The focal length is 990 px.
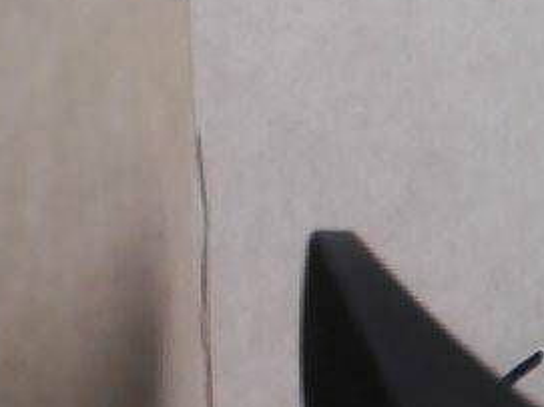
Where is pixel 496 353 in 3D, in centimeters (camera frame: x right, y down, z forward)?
(5.6, 3.7, 27.0)

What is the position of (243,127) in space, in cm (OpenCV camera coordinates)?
(-0.5, -1.3, 17.7)

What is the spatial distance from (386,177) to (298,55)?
4.3 cm

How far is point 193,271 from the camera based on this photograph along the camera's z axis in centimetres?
17.6

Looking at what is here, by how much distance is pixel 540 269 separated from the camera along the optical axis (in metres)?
0.278

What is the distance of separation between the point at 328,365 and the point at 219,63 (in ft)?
0.241

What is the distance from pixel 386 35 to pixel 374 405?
4.80 inches

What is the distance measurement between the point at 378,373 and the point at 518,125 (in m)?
0.171

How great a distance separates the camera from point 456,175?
23.6cm

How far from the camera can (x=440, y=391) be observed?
0.284 feet

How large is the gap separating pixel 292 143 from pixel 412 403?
0.352ft

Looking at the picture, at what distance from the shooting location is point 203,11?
161mm

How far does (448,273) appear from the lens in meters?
0.243

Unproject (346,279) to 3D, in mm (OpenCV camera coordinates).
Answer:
(7, 8, 105)

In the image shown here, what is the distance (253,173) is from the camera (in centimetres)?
18.3

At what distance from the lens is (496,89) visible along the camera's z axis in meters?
0.239

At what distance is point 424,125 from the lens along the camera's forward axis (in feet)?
0.725
